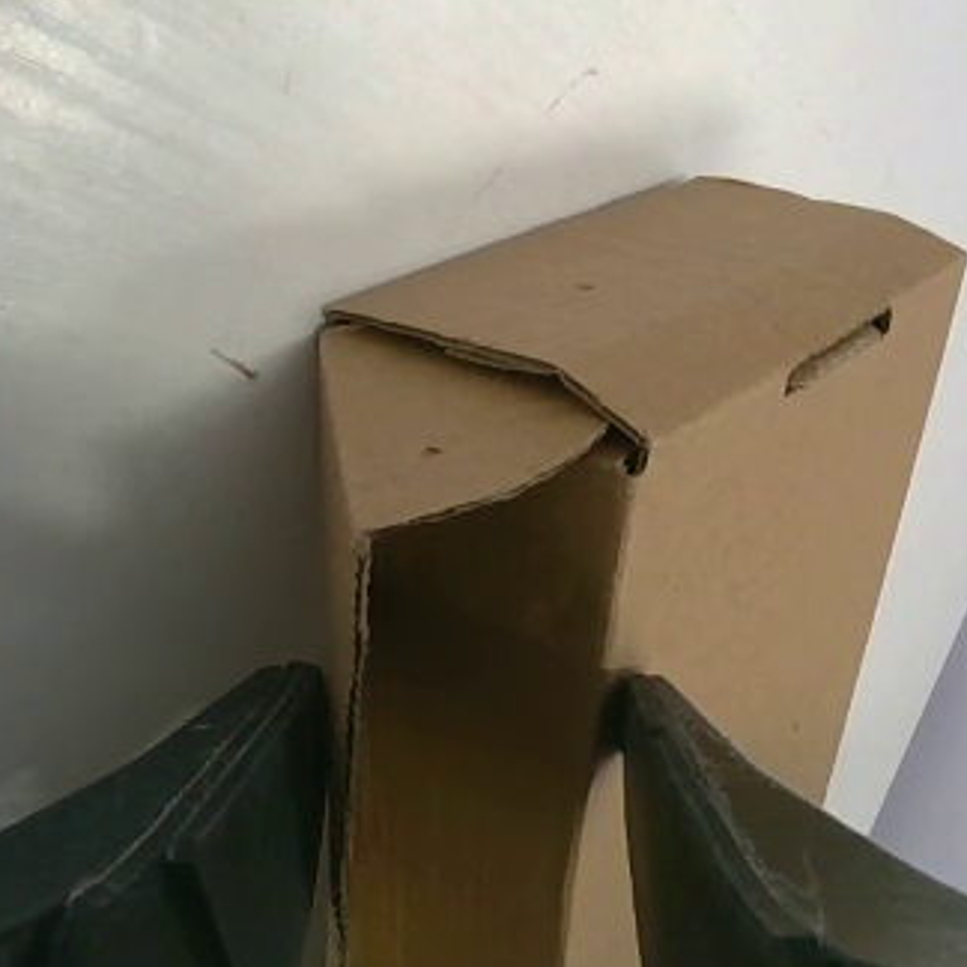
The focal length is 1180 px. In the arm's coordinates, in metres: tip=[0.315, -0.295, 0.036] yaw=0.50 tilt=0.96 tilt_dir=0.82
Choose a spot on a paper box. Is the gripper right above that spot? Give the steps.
Paper box: pixel (673, 461)
Where the gripper would land: (447, 676)
Error right in the picture: about 0.015 m
Error up in the picture: about 0.033 m
Picture right, in the arm's axes = (cos(yaw), sin(yaw)) = (cos(0.50), sin(0.50)) = (0.878, 0.479)
Picture up, in the arm's axes = (-sin(yaw), cos(yaw)) = (-0.479, 0.878)
Move = error right * picture right + error up * picture up = 0.015 * (0.878, 0.479) + 0.033 * (-0.479, 0.878) = (-0.003, 0.036) m
Goal = tip + move = (0.315, -0.295) + (-0.003, 0.036) = (0.312, -0.259) m
Distance to move = sqrt((-0.003)^2 + 0.036^2) = 0.036 m
Lined up (within 0.02 m)? 0.036 >= 0.02, so no
